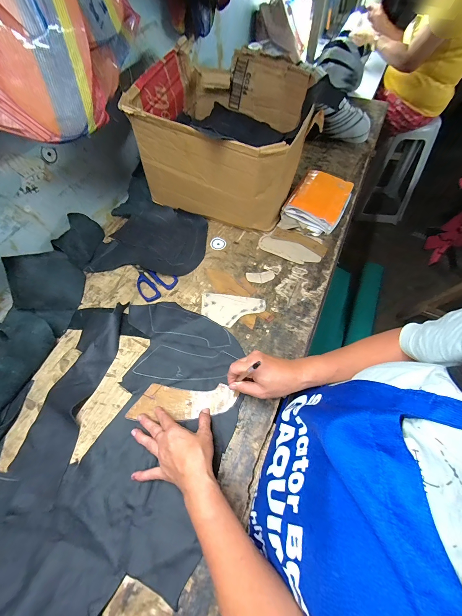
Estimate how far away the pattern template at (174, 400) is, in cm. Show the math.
Edge pixels: (134, 403), (234, 403)
Physical size: about 17.4 cm
Size in pixels = 234 - 134 = 100 px
Focal length: about 240 px
Depth = focal length * physical size / size in pixels = 240 * 17.4 / 100 = 41.8 cm
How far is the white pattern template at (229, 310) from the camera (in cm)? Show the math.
Edge pixels: (201, 303), (265, 310)
Physical size: about 13.7 cm
Size in pixels = sqrt((265 - 201)^2 + (310 - 303)^2) = 64 px
Depth = focal length * physical size / size in pixels = 240 * 13.7 / 64 = 51.4 cm
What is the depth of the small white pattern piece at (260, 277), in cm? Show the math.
Edge pixels: (245, 278), (275, 275)
Physical size: about 6.8 cm
Size in pixels = sqrt((275 - 245)^2 + (278 - 275)^2) = 30 px
Depth = focal length * physical size / size in pixels = 240 * 6.8 / 30 = 54.4 cm
